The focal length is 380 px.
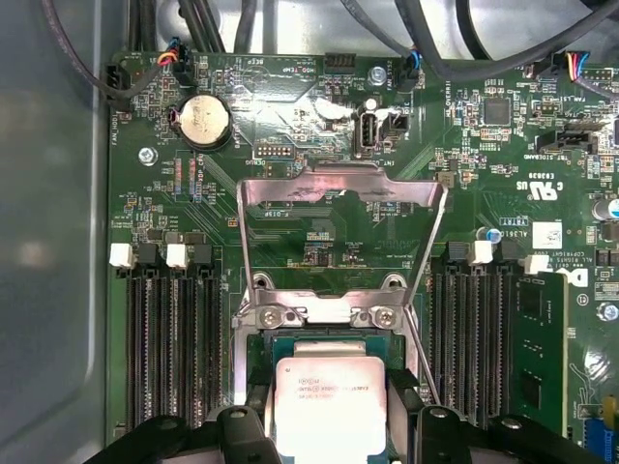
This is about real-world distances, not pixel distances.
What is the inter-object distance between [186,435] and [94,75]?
13.6 centimetres

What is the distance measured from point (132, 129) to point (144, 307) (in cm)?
7.4

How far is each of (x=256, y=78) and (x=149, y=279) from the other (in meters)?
0.09

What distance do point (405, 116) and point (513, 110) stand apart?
0.05m

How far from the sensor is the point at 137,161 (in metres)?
0.16

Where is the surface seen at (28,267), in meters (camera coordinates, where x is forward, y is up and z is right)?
(0.114, -0.009, -0.085)

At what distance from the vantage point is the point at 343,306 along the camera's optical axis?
0.16 m

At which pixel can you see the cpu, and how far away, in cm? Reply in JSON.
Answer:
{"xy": [329, 400], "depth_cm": 14.2}

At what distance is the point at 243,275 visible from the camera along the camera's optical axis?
0.16 m

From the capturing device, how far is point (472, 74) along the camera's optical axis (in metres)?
0.15

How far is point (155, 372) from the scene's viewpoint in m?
0.15

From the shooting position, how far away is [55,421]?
0.13 metres

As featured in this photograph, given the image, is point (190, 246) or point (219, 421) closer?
point (219, 421)

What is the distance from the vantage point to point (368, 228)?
6.35 inches

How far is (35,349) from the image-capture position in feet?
0.39

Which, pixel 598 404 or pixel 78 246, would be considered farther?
pixel 598 404

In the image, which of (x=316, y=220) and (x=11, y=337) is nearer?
(x=11, y=337)

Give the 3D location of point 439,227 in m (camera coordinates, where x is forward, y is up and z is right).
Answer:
(0.163, 0.004, 0.055)
